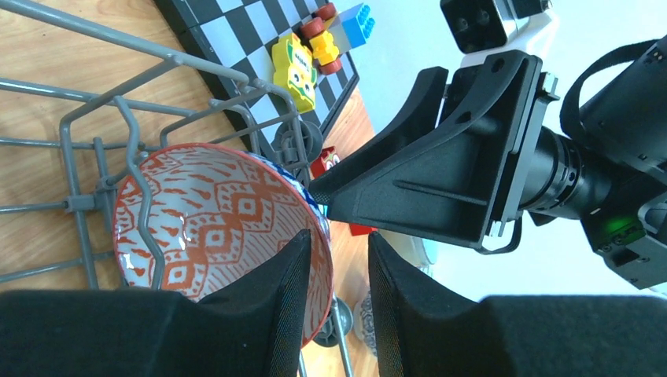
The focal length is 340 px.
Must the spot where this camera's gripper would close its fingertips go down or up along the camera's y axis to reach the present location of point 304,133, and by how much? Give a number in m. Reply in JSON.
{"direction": "up", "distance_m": 0.056}

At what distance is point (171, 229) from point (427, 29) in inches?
21.48

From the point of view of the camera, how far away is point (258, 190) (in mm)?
173

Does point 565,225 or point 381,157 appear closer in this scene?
point 381,157

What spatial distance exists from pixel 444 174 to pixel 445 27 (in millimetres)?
490

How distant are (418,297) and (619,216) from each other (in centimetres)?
23.2

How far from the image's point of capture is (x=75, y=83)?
0.185 m

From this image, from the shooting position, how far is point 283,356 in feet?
0.251

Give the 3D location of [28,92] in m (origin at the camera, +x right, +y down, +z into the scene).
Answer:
(-0.144, -0.046, 0.156)

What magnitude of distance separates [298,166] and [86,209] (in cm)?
11.3

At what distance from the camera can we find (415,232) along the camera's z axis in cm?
16.8

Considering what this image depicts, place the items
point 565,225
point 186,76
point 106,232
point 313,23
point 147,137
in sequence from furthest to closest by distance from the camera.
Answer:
point 565,225
point 313,23
point 186,76
point 147,137
point 106,232

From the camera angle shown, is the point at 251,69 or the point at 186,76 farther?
the point at 251,69

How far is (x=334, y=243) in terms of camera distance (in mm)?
418

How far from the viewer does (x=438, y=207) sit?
17.4 cm

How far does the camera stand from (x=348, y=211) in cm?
15.8

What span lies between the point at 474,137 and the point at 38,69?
0.735 feet

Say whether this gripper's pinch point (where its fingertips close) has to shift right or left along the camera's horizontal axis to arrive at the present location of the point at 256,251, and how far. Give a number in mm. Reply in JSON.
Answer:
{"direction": "left", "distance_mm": 46}

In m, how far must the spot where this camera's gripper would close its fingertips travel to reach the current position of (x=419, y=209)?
0.048

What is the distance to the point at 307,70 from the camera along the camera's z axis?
1.158 ft

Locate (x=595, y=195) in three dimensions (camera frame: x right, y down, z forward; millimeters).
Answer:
(171, 2, 225)

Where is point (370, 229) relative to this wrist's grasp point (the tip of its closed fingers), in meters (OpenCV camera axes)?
(0.042, 0.033, 0.313)

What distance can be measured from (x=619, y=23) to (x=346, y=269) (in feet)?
1.759

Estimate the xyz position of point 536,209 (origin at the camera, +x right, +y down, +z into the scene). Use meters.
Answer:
(0.131, 0.012, 0.224)

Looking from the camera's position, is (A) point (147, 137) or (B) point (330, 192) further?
(A) point (147, 137)

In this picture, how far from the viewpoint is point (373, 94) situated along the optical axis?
2.144ft

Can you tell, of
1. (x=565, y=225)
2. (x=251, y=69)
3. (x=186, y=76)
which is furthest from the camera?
(x=565, y=225)
